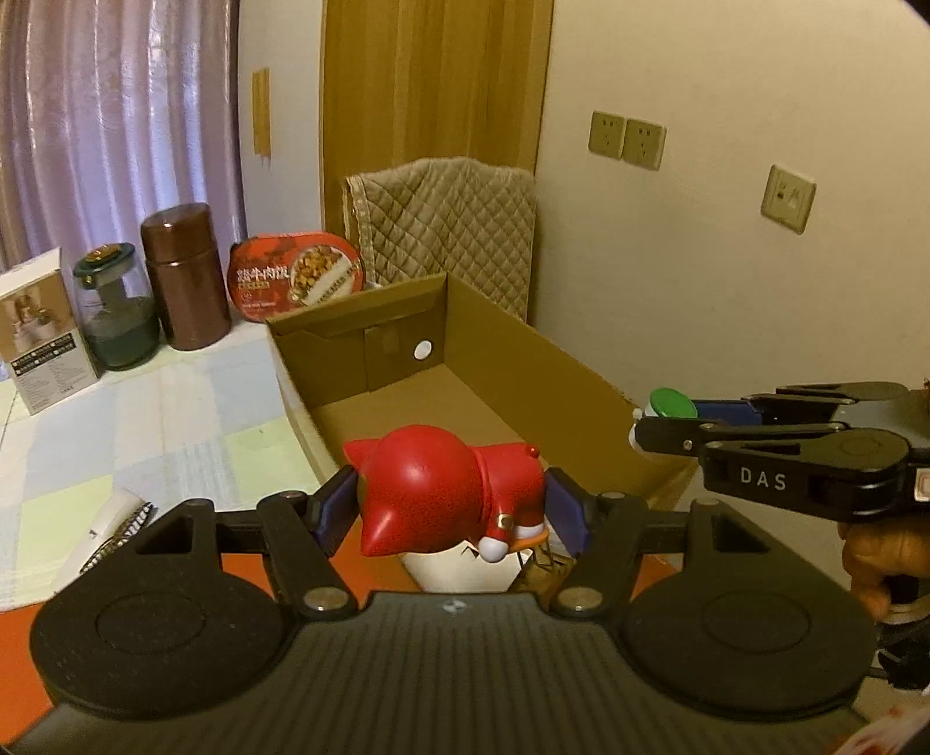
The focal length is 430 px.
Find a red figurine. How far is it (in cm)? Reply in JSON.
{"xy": [430, 491], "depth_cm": 12.5}
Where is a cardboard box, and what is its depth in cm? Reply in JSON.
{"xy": [424, 349], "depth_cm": 53.5}
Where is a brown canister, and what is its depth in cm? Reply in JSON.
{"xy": [182, 258], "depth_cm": 48.7}
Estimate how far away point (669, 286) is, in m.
0.761
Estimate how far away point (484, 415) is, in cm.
49.5
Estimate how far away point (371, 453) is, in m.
0.139
